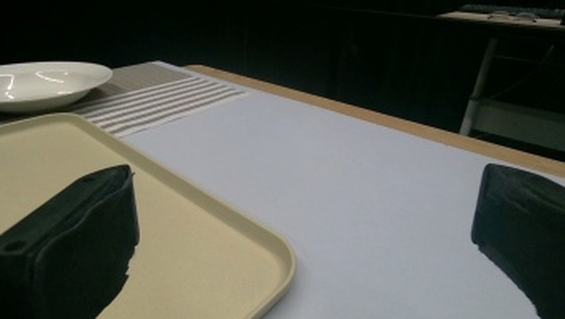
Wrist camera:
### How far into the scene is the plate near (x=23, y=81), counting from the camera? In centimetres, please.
51.1 centimetres

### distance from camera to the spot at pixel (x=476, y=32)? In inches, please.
39.5 inches

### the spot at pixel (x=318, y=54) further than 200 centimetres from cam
nope

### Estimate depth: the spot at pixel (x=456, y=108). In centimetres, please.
148.9 centimetres

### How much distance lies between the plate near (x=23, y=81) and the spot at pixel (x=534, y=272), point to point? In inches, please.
25.3 inches

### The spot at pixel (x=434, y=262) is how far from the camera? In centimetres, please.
24.9 centimetres

